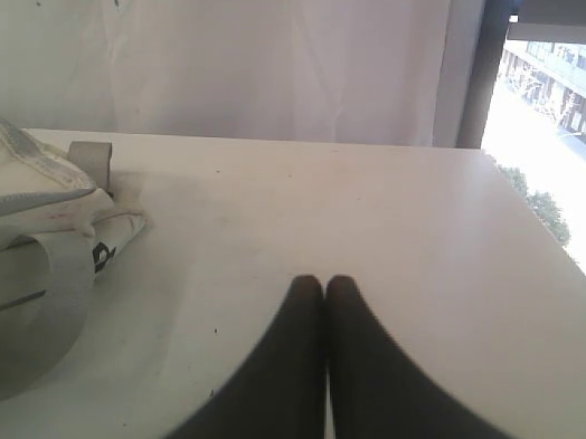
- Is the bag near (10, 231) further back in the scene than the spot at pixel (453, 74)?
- No.
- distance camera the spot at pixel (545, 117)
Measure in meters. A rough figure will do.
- About 1.22 meters.
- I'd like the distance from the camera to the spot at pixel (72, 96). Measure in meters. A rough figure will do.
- About 0.75 meters.
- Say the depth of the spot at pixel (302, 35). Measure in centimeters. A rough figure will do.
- About 72 centimeters.
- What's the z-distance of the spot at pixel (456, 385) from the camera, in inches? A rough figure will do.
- About 15 inches.
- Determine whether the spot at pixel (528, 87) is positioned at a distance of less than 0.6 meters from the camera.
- No.
